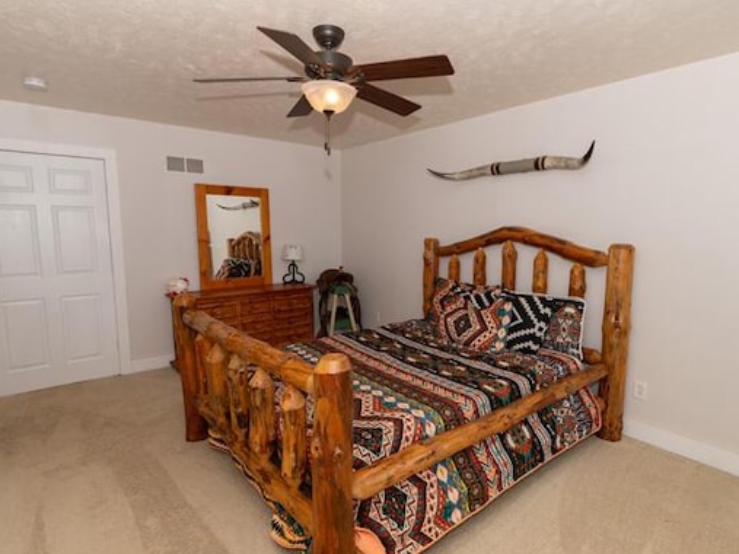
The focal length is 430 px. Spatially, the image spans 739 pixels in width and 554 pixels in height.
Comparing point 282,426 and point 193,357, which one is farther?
point 193,357

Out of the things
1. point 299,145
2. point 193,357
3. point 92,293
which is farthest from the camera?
point 299,145

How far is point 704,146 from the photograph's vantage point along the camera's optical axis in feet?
7.93

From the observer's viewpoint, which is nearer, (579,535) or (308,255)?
(579,535)

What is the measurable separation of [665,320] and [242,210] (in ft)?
12.9

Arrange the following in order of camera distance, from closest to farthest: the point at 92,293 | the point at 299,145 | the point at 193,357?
the point at 193,357
the point at 92,293
the point at 299,145

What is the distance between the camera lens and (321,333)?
16.8ft

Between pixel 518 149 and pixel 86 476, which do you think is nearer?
pixel 86 476

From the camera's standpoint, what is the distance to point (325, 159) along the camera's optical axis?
519 centimetres

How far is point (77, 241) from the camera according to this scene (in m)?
3.90

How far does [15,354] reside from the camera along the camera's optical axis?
3.73m

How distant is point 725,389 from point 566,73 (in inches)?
83.9

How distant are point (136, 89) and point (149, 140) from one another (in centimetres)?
109

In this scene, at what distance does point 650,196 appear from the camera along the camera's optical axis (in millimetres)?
2652

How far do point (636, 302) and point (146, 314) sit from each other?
13.8 ft

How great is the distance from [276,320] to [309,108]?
2.67 meters

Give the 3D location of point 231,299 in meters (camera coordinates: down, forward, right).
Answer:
(0.22, 4.23, -1.33)

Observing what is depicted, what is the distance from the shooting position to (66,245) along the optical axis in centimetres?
386

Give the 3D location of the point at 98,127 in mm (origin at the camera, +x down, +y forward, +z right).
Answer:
(-1296, 3882, -2346)

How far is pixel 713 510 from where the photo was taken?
6.76 feet

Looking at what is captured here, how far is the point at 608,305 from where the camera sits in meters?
2.75

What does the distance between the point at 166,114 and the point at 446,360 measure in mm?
3144

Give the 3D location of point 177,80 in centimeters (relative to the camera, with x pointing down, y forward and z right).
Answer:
(-129, 292, -126)
